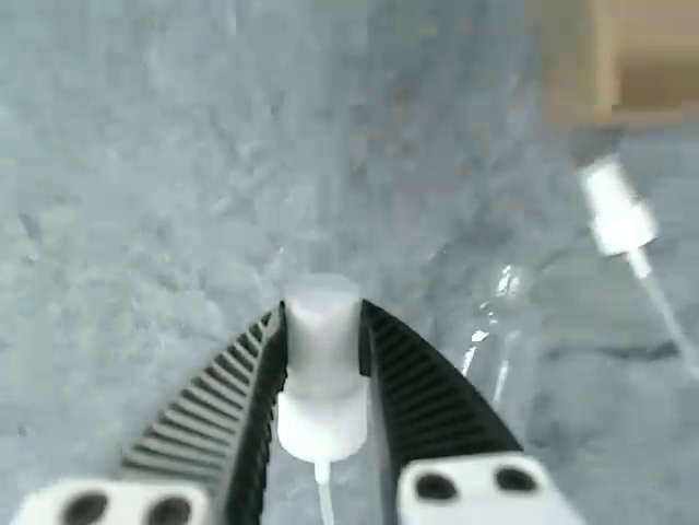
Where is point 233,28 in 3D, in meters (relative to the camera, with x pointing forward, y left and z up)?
(0.222, 0.051, 0.107)

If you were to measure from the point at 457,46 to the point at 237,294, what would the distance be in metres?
0.152

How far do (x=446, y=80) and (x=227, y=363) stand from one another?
0.172 meters

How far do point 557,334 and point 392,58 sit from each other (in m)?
0.149

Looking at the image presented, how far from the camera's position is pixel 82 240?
240 mm

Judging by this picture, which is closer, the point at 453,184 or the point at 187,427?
the point at 187,427

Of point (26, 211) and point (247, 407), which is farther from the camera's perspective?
point (26, 211)

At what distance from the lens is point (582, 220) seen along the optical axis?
0.746 ft

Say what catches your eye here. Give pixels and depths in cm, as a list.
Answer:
- box (639, 61): 22.1 cm

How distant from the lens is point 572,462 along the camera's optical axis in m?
0.244

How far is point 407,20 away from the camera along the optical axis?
0.220 metres

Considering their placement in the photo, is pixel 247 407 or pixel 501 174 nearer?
pixel 247 407

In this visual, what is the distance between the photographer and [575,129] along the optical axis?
22.2cm

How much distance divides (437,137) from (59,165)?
0.180 meters

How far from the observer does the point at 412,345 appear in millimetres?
112

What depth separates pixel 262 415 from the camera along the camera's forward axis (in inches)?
3.86

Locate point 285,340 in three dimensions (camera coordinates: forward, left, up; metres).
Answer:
(0.122, 0.015, -0.018)

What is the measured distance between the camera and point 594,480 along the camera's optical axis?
0.245m
